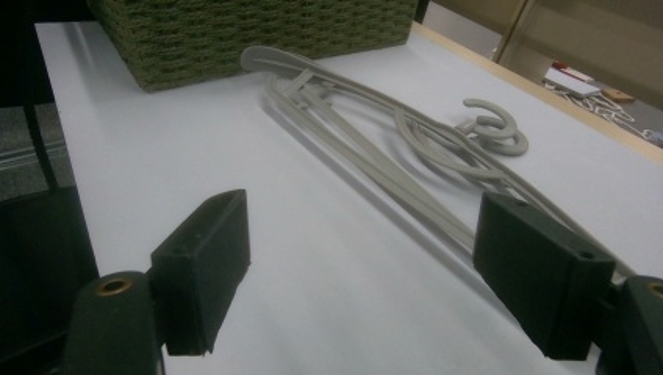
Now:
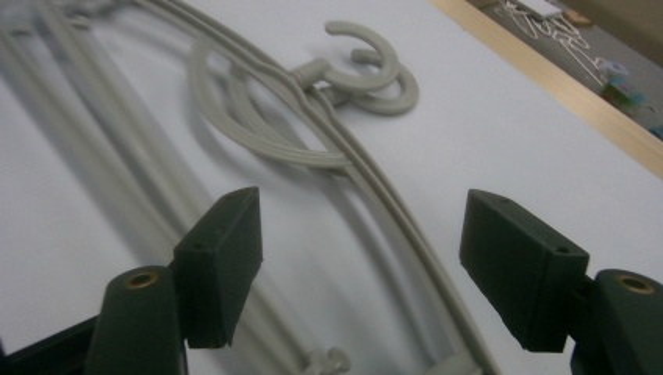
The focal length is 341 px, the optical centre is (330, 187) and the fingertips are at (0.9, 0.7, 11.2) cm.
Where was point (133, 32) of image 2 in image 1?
[349, 108]
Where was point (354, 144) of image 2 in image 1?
[503, 167]
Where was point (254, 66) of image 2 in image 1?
[433, 124]
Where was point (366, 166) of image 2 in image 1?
[516, 178]
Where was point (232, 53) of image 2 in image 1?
[418, 118]
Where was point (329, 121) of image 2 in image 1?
[484, 153]
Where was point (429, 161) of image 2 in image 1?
[546, 182]
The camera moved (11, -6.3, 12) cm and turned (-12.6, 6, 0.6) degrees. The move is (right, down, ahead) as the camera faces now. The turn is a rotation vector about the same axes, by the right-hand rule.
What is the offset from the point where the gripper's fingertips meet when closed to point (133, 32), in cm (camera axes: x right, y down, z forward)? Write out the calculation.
In image 1: (349, 108)
Lens distortion: small
Corrected for the turn = (349, 108) rotated by (12.6, -6, -0.6) degrees = (312, 23)
Disparity in x = 312 - 133 = 179 px
Pixels from centre = 312 - 330 = -18 px
Depth = (focal length * move right - pixels from centre * move ahead) / disparity = (341 * 11 - (-18) * 12) / 179 = (3751 - (-216)) / 179 = 3967 / 179 = 22.2 cm
Right of the camera ≈ -13.0 cm
Down from the camera ≈ -10.2 cm
From the fingertips = (right, down, depth) - fingertips = (-13.0, -10.2, 22.2) - (0.9, 0.7, 11.2) = (-13.9, -10.9, 11.0) cm
Would the fingertips close on that exact spot? no
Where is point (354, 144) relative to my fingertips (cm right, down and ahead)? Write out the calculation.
In image 1: (503, 167)
Lens distortion: small
Corrected for the turn = (503, 167) rotated by (12.6, -6, -0.6) degrees = (465, 91)
Disparity in x = 465 - 354 = 111 px
Pixels from centre = 465 - 330 = 135 px
Depth = (focal length * move right - pixels from centre * move ahead) / disparity = (341 * 11 - 135 * 12) / 111 = (3751 - 1620) / 111 = 2131 / 111 = 19.2 cm
Right of the camera = (x - centre x) * depth / focal length = (354 - 330) * 19.2 / 341 = 1.4 cm
Down from the camera = (y - centre y) * depth / focal length = (144 - 187) * 19.2 / 341 = -2.4 cm
From the fingertips = (right, down, depth) - fingertips = (1.4, -2.4, 19.2) - (0.9, 0.7, 11.2) = (0.5, -3.1, 8.0) cm
Would the fingertips close on that exact spot? no
